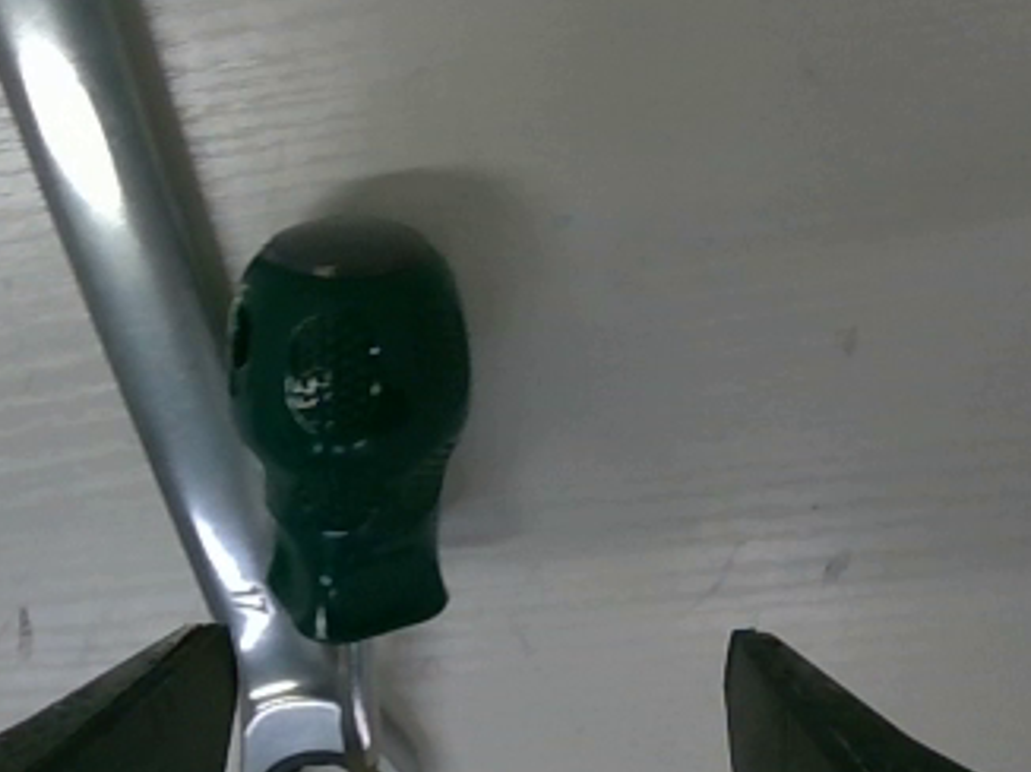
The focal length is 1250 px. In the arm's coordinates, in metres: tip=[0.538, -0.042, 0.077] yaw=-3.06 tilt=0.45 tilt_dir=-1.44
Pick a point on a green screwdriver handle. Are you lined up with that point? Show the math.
Green screwdriver handle: at (349, 359)
Spot straight below the gripper: (495, 473)
Offset right in the image ≈ -0.017 m
Offset up in the image ≈ 0.030 m
Image right, in the arm's axes = (cos(yaw), sin(yaw)) = (cos(-3.06), sin(-3.06)) = (-0.997, -0.082)
Image up, in the arm's axes = (-sin(yaw), cos(yaw)) = (0.082, -0.997)
Move = offset right × image right + offset up × image up = -0.017 × (-0.997, -0.082) + 0.030 × (0.082, -0.997) = (0.019, -0.029) m
Goal = tip + move = (0.538, -0.042) + (0.019, -0.029) = (0.557, -0.071) m
Distance to move = √(0.019² + (-0.029)²) = 0.035 m
Lined up (within 0.02 m)? 0.035 ≥ 0.02, so no
